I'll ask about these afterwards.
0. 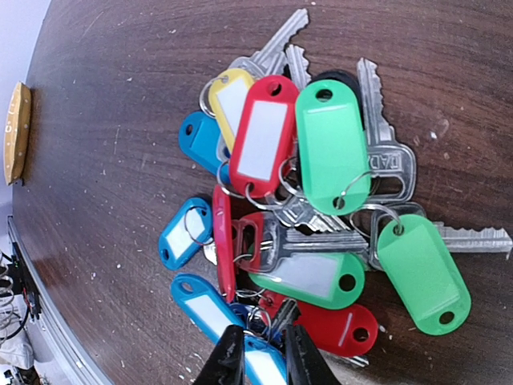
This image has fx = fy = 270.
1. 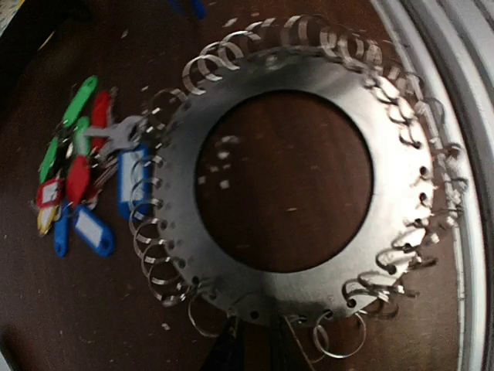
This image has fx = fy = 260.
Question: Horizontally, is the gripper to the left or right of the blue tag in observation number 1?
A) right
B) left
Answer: A) right

